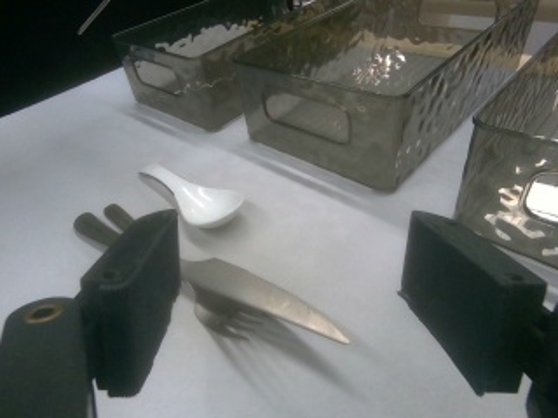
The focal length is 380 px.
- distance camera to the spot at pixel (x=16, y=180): 35.3cm
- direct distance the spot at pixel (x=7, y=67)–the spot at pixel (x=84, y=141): 63.7cm
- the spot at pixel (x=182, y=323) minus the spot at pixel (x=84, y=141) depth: -17.5cm
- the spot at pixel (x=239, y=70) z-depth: 30.8cm
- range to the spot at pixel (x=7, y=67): 81.7cm
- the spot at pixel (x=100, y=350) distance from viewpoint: 6.5cm
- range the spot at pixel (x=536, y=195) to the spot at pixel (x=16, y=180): 41.7cm
